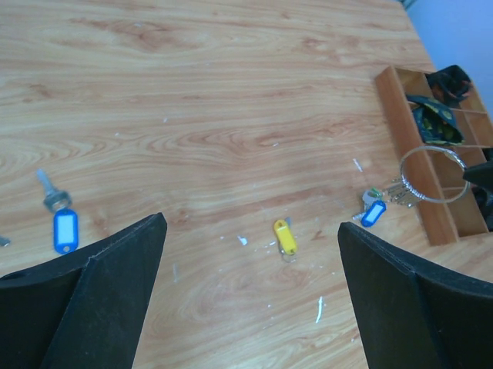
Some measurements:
* **the yellow-tagged key lateral side vs the fingertips:** right
* **the blue tag at (65,223) approach depth from the fingertips (cm):** 9
* **the blue tag at (65,223) lateral offset relative to the gripper (cm):** left by 20
* **forward reach from the jaw tips to the yellow-tagged key (cm):** 14
